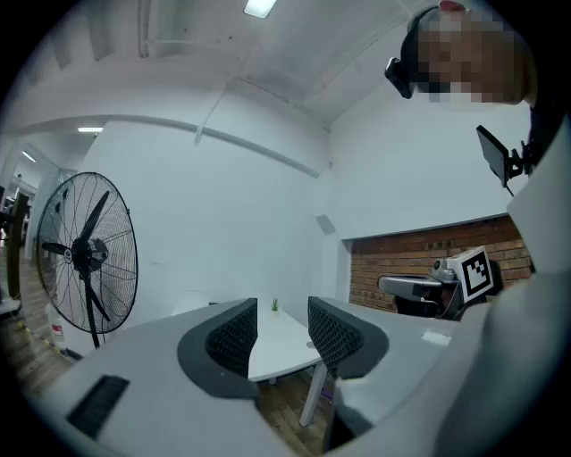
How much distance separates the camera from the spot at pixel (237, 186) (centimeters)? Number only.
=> 109
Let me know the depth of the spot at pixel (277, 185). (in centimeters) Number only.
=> 128
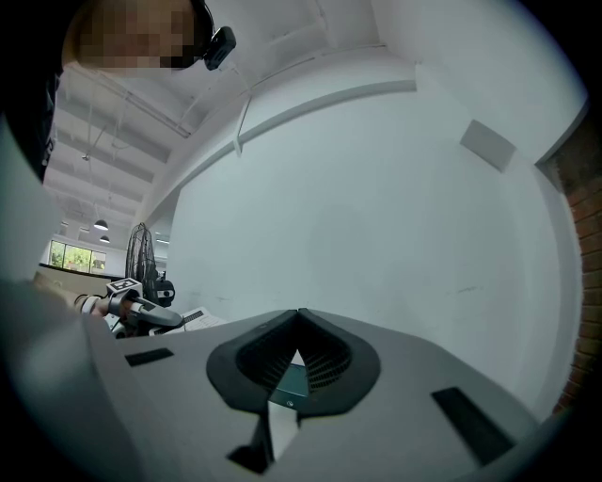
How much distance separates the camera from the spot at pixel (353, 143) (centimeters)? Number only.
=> 58
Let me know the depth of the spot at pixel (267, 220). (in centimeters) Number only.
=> 68
